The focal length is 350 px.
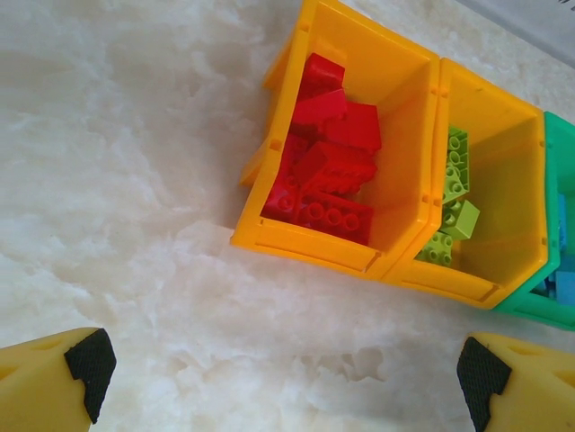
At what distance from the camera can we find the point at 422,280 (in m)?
0.28

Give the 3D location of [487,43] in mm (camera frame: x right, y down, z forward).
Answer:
(255, -217, 433)

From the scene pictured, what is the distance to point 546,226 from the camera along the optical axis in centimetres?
28.8

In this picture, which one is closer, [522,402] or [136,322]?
[522,402]

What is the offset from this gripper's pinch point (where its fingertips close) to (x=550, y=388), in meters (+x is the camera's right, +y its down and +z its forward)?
(0.048, -0.003, -0.030)

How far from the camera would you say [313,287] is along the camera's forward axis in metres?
0.29

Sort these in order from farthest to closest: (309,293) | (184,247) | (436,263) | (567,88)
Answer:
1. (567,88)
2. (436,263)
3. (309,293)
4. (184,247)

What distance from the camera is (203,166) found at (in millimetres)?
273

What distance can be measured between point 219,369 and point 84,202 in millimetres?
149

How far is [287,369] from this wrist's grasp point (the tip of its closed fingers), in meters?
0.19

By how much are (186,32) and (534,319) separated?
0.40 m

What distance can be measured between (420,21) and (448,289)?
0.990 feet

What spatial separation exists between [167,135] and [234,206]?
2.91 inches

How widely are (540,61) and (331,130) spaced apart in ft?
1.27

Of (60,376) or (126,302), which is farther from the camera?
(126,302)

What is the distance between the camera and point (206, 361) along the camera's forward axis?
247 mm

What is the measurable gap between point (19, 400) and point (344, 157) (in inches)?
9.37

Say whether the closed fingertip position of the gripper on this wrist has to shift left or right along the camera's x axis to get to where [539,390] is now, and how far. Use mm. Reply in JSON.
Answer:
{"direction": "right", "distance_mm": 48}

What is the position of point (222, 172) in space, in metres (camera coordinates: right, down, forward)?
(-0.046, -0.037, 0.278)

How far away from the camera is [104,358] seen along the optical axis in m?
0.09

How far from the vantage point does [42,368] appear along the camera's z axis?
0.07m

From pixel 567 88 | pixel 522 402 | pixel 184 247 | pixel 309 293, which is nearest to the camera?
pixel 522 402

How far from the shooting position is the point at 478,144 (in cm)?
36.0

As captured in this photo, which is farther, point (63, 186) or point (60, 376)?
point (63, 186)

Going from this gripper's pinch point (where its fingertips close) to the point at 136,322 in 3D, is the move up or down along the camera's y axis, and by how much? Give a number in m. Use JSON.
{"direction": "down", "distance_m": 0.035}

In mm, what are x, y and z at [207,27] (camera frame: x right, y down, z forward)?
(-62, -162, 296)

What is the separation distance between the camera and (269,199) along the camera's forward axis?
0.26 m
